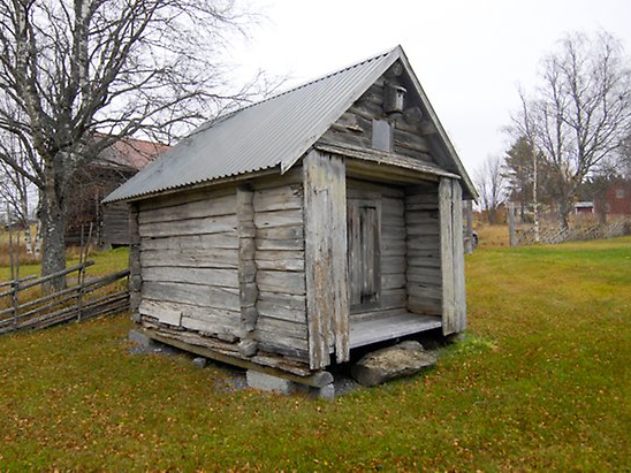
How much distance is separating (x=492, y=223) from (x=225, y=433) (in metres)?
48.0

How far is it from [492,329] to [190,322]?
671cm

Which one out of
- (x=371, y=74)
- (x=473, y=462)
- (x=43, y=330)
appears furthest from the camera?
(x=43, y=330)

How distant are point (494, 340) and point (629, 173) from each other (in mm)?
49092

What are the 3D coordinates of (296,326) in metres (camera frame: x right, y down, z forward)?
(-0.27, 1.26, 6.15)

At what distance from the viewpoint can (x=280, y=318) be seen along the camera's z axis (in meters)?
6.37

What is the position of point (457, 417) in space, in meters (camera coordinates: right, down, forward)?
(1.83, 2.32, 5.67)

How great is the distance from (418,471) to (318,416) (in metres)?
1.52

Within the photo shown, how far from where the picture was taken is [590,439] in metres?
5.07

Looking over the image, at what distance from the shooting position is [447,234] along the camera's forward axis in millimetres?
8537

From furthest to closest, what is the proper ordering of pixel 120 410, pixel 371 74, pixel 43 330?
pixel 43 330
pixel 371 74
pixel 120 410

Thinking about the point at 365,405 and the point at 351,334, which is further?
the point at 351,334

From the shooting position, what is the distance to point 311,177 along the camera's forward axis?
236 inches

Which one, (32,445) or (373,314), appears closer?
(32,445)

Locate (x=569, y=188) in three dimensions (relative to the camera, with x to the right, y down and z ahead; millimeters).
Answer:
(20575, -3922, 36006)

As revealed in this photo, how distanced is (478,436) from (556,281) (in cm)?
1258

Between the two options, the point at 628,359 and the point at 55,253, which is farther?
the point at 55,253

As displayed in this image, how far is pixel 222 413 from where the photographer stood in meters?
5.73

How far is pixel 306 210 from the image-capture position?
5.94 metres

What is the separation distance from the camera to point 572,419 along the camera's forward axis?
18.2 ft

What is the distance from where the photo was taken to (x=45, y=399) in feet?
20.6

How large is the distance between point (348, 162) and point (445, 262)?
3.19m

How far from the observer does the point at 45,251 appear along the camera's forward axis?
41.3 feet
